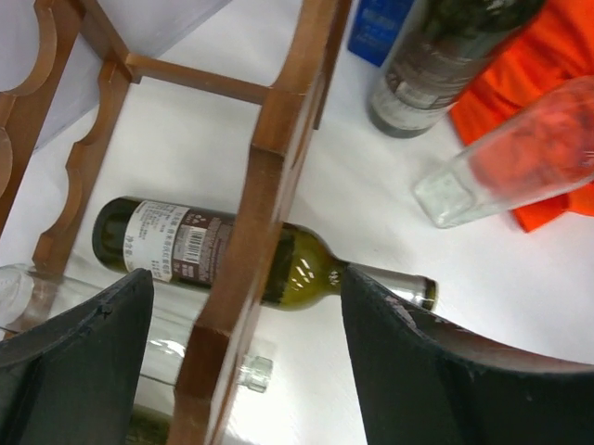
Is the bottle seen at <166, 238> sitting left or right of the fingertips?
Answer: left
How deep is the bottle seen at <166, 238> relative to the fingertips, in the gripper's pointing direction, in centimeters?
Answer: 12.2 cm
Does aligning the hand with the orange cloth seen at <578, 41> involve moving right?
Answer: yes
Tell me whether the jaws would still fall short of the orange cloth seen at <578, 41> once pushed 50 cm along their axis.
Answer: no
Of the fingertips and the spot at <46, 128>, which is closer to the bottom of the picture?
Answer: the fingertips
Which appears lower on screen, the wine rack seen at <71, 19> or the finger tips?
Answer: the finger tips
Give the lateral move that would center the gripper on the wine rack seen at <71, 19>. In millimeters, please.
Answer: left by 135 mm
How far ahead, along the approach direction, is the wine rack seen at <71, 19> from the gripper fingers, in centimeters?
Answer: 23.8 cm
